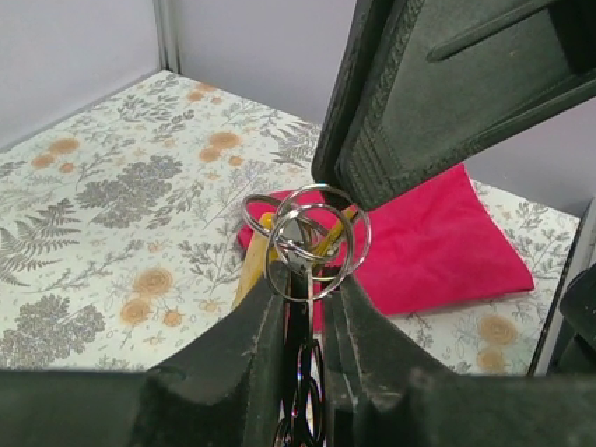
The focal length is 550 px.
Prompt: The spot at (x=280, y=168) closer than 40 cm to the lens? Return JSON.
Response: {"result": false}

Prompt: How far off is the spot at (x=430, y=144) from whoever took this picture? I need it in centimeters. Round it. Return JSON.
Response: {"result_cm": 12}

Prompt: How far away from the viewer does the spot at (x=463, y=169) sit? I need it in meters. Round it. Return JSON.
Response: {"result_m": 0.70}

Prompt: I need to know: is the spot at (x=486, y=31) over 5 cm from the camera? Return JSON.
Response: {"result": true}

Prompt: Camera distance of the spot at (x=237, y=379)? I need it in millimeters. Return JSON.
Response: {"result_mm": 72}

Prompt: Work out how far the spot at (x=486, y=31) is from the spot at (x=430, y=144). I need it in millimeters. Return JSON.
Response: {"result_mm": 28}

